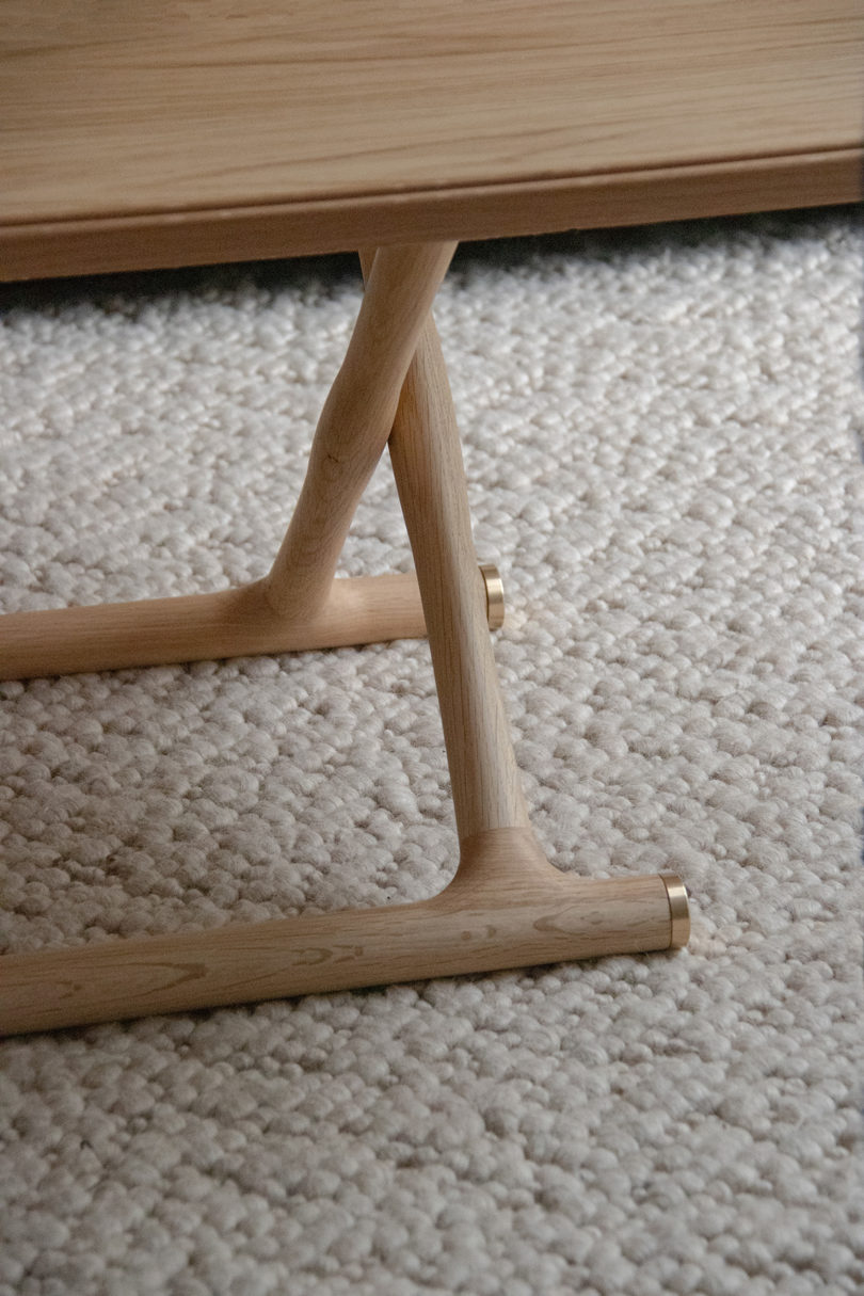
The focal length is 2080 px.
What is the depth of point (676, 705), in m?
1.259
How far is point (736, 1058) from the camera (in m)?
1.077
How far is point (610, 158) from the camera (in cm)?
78.9
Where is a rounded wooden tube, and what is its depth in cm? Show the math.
Location: (454, 594)
Opposite edges: (367, 257), (491, 827)
Apparent span = √((491 − 367)² + (827 − 257)²) = 583 px
Actual span ≈ 32.0 cm
Depth = focal length × actual span / apparent span = 2080 × 32.0 / 583 = 114.2 cm
